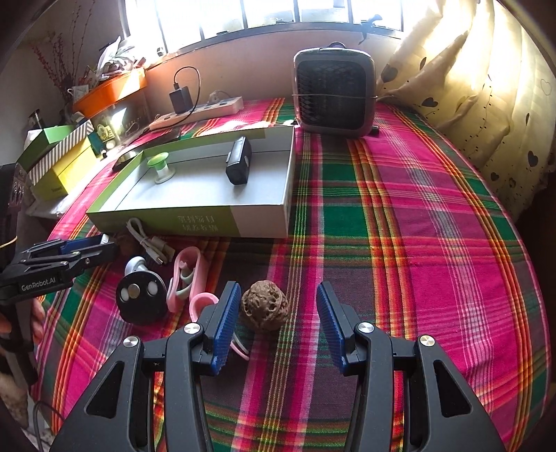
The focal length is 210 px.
camera depth of the walnut @ [265, 310]: 10.9 cm
point [450, 207] camera distance: 16.9 cm
point [203, 232] camera range: 17.3 cm
point [340, 98] camera distance: 23.2 cm
